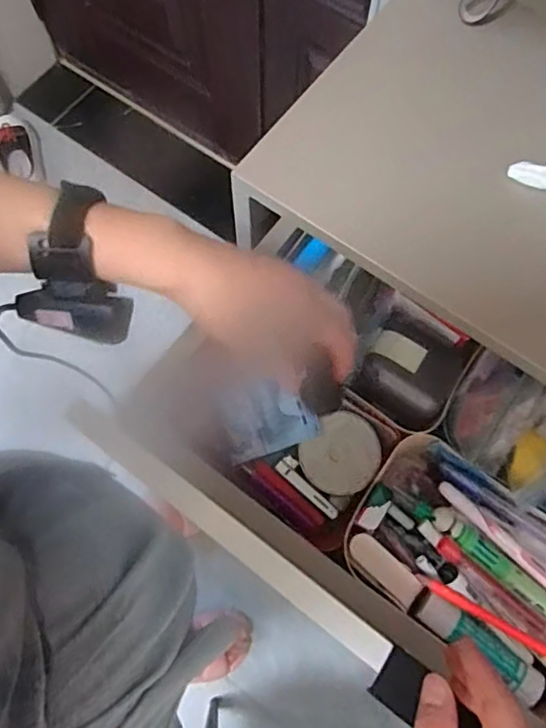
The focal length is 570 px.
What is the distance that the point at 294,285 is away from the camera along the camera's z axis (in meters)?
0.372

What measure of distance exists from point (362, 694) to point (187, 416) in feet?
3.229

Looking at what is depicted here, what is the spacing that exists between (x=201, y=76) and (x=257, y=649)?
1.361 meters

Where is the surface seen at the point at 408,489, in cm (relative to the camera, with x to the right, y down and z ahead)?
(12.4, 11.2, 53.0)

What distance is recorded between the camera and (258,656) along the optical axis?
1.278m

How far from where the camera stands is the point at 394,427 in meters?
0.497

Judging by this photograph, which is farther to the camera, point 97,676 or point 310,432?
point 310,432

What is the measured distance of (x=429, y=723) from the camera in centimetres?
31.1

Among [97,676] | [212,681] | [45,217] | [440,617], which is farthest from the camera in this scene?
[212,681]

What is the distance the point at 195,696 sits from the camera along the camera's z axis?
125.4 cm

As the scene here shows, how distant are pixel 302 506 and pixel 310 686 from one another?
93.4 centimetres

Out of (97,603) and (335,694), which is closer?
(97,603)

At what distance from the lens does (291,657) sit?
1.275 m

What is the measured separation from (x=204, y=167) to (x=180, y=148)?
0.308 ft

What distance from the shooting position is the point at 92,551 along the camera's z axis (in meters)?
0.439

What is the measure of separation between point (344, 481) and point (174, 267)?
252 millimetres

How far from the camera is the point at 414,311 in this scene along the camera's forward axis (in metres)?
0.516

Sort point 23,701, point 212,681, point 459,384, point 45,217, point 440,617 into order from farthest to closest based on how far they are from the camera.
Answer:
point 212,681 > point 459,384 > point 440,617 > point 45,217 > point 23,701

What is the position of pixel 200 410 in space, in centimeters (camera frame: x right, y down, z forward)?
(-6.7, 4.1, 53.6)

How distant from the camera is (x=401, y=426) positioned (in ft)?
1.627

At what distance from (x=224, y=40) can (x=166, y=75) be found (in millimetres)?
303

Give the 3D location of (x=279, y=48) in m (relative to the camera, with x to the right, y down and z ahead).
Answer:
(0.014, -0.624, 1.062)
